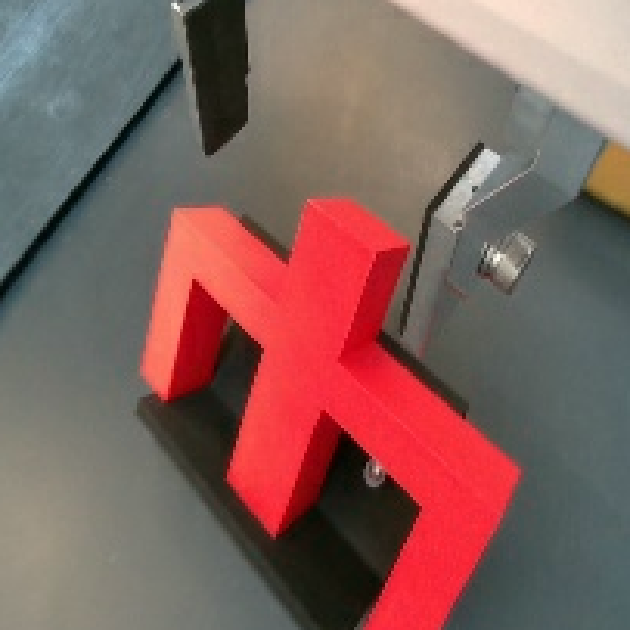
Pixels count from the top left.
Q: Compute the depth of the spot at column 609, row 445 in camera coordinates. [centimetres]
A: 21.5 centimetres
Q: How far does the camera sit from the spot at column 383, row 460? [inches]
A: 6.5 inches
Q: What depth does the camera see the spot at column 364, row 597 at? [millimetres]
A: 198 millimetres
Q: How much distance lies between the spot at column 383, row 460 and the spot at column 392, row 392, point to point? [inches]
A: 0.7 inches
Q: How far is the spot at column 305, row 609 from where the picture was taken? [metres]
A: 0.181 metres
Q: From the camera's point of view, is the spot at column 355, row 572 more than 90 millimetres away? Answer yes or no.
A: Yes
